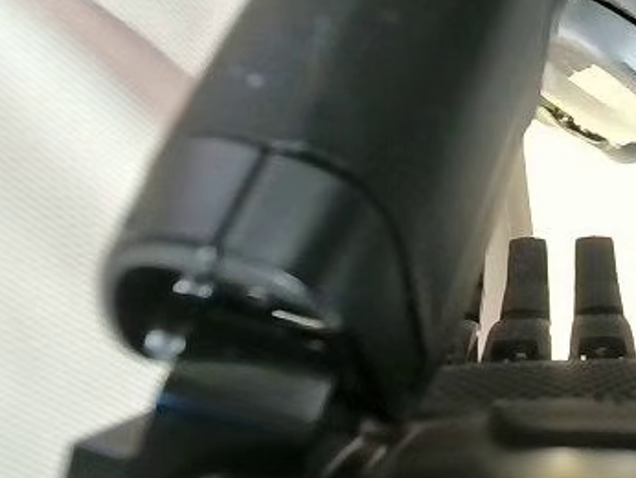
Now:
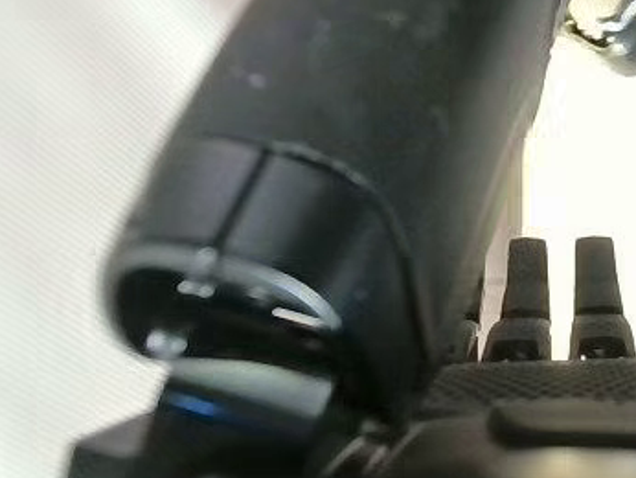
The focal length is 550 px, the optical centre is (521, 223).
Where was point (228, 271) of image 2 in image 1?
on the gripper
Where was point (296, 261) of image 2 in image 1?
on the gripper
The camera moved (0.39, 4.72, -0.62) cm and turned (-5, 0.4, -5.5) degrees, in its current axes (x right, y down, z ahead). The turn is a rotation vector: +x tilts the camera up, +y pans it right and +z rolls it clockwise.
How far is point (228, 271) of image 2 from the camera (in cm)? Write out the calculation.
Same point in image 1: it moves with the camera, so can't triangulate
Depth ≈ 5.1 cm
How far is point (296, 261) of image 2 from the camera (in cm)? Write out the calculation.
Same point in image 1: it moves with the camera, so can't triangulate
Depth ≈ 5.1 cm
